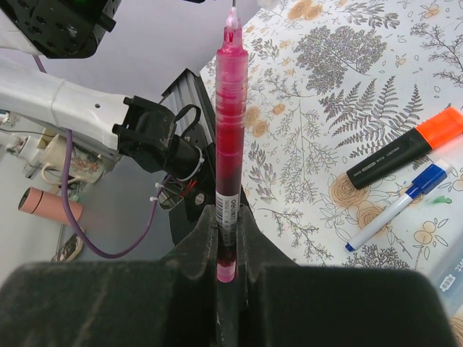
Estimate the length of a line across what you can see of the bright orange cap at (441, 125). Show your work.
Real size: about 2.5 cm
Edges: (435, 116), (450, 140)
Apparent size = sqrt((450 - 435)^2 + (140 - 116)^2) = 28 px
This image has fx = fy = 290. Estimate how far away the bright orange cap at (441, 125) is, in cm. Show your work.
Depth = focal length * real size / apparent size = 290 * 2.5 / 28 = 25.9 cm
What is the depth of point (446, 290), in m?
0.20
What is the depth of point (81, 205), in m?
0.78
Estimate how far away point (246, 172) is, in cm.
40.4
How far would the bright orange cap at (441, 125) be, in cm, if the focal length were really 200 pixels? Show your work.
Depth = focal length * real size / apparent size = 200 * 2.5 / 28 = 17.9 cm
